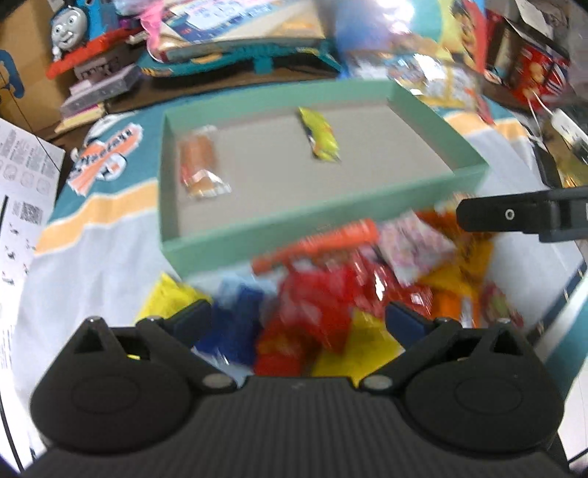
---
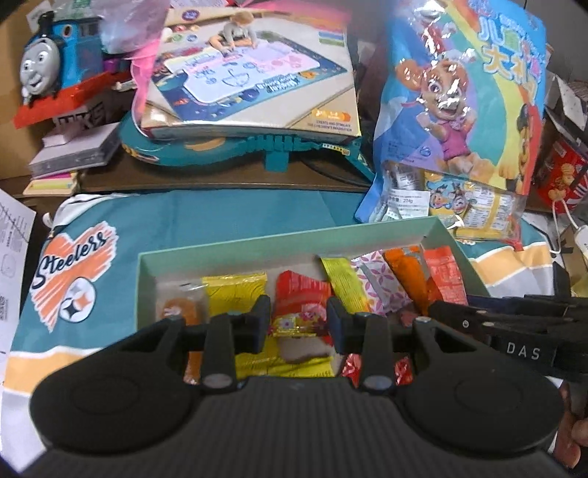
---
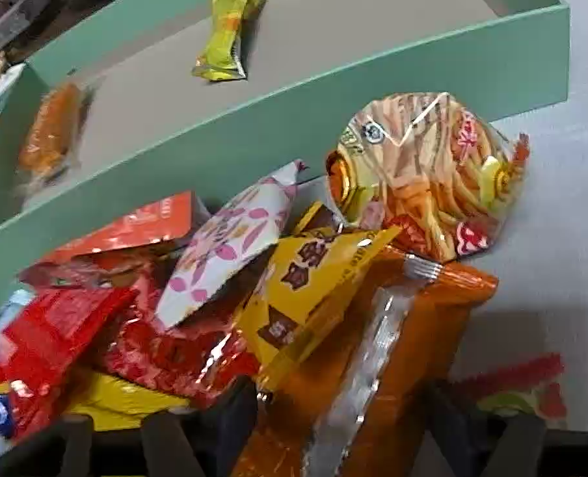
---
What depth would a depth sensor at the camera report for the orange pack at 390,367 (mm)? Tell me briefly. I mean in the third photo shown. Its depth is about 133 millimeters.
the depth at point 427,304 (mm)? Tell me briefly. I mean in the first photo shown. 218 millimeters.
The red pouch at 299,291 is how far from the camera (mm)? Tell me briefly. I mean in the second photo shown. 272 millimeters.
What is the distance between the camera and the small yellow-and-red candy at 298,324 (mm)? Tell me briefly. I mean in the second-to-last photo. Maybe 252 millimeters.
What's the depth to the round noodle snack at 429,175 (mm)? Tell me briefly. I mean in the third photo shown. The round noodle snack at 429,175 sits about 153 millimeters away.
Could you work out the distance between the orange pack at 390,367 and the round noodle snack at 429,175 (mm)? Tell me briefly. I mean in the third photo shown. 64 millimeters
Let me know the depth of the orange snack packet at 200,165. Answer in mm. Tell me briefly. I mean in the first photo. Somewhere near 291 millimeters.
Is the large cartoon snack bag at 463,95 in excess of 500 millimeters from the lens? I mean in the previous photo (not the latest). nope
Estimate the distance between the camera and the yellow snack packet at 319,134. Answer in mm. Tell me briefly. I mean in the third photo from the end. I'd say 339 millimeters.
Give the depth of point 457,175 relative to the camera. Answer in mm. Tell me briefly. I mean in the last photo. 150 millimeters or so.
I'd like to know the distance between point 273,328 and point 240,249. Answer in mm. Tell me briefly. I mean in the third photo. My estimate is 40 millimeters.
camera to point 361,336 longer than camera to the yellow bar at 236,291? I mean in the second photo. nope
